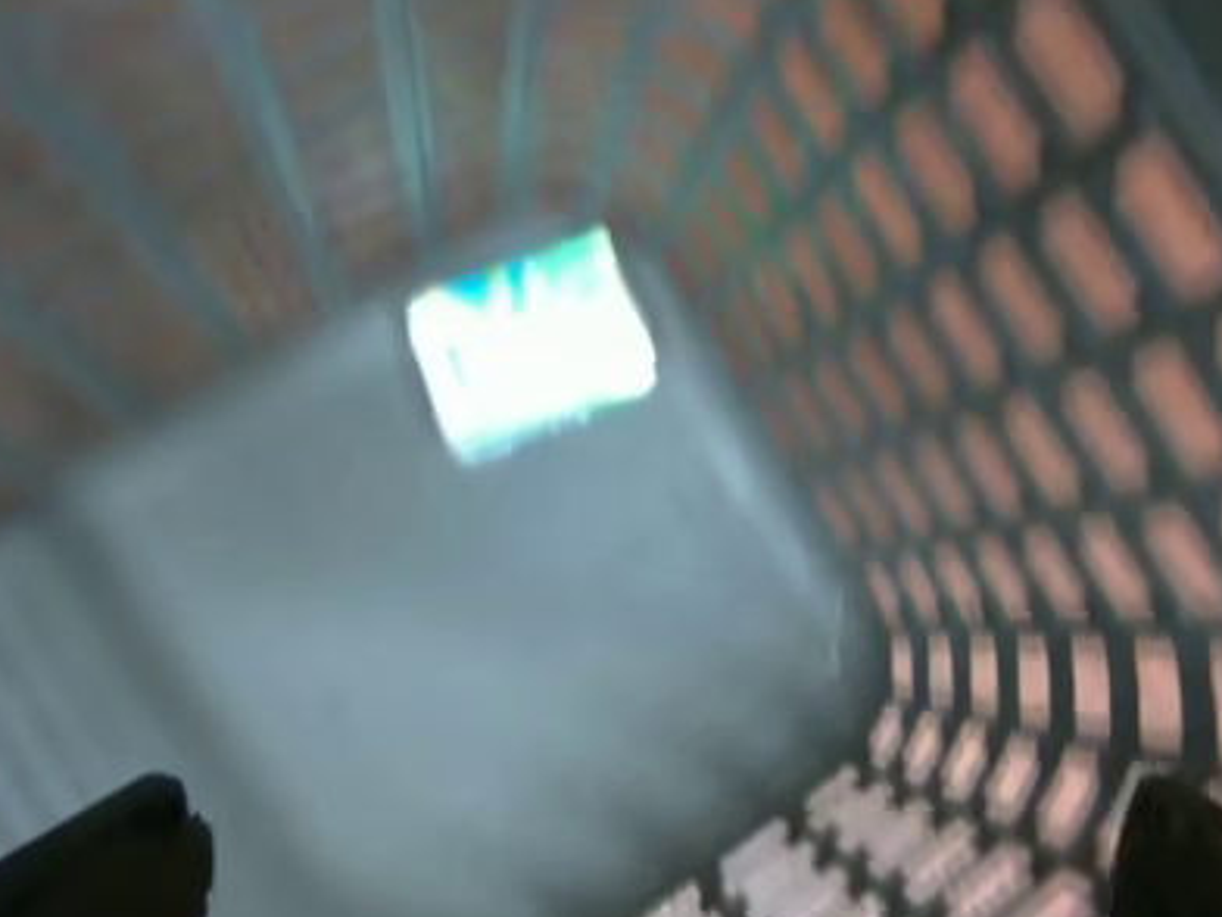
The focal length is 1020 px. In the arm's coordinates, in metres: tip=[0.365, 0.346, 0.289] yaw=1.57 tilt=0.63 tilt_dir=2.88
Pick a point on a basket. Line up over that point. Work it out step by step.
Basket: pixel (1111, 385)
Spot straight below the gripper: (471, 684)
Gap right in the picture ≈ 0.123 m
Gap up in the picture ≈ 0.070 m
Picture right, in the arm's axes = (cos(yaw), sin(yaw)) = (cos(1.57), sin(1.57)) = (0.001, 1.000)
Picture up, in the arm's axes = (-sin(yaw), cos(yaw)) = (-1.000, 0.001)
Move = gap right × picture right + gap up × picture up = 0.123 × (0.001, 1.000) + 0.070 × (-1.000, 0.001) = (-0.070, 0.123) m
Target = tip + move = (0.365, 0.346) + (-0.070, 0.123) = (0.295, 0.469) m
Length of the move = √((-0.070)² + 0.123²) = 0.142 m
Lined up to begin with (within 0.02 m)? 0.142 ≥ 0.02, so no
